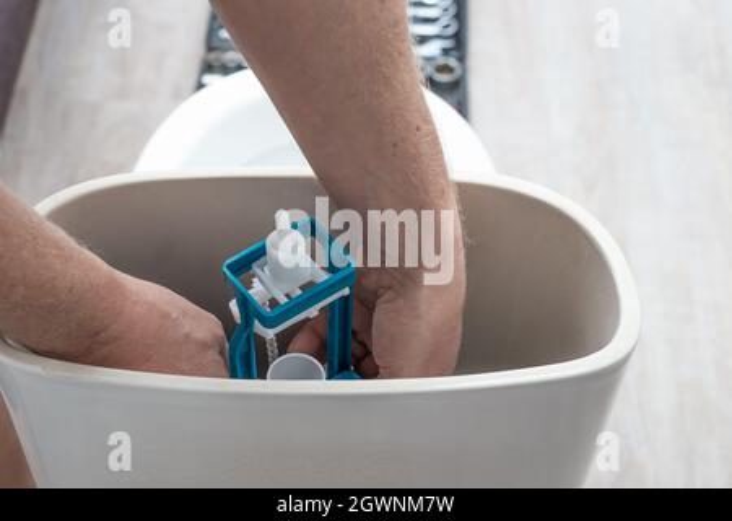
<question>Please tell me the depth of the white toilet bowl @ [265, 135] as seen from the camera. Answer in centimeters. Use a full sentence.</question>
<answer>The z-distance from the camera to the white toilet bowl @ [265, 135] is 122.0 centimeters.</answer>
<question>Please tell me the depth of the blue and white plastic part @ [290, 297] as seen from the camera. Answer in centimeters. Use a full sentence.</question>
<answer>The z-distance from the camera to the blue and white plastic part @ [290, 297] is 90.6 centimeters.</answer>
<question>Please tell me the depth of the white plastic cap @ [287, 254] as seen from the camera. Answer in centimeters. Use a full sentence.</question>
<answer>The z-distance from the camera to the white plastic cap @ [287, 254] is 89.5 centimeters.</answer>
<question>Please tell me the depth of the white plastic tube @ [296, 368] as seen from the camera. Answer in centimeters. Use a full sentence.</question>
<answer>The z-distance from the camera to the white plastic tube @ [296, 368] is 98.2 centimeters.</answer>
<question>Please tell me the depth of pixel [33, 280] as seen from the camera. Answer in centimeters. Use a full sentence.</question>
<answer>The z-distance from the camera to pixel [33, 280] is 85.9 centimeters.</answer>
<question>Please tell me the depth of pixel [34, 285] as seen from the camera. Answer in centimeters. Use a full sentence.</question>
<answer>The z-distance from the camera to pixel [34, 285] is 86.1 centimeters.</answer>
